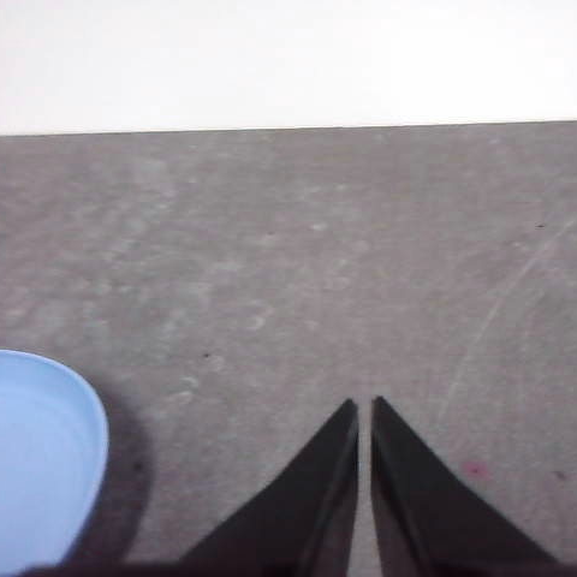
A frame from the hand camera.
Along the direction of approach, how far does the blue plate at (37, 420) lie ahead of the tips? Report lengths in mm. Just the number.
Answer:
126
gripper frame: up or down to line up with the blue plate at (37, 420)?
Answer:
down
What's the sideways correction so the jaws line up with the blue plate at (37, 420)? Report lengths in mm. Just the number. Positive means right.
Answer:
-163
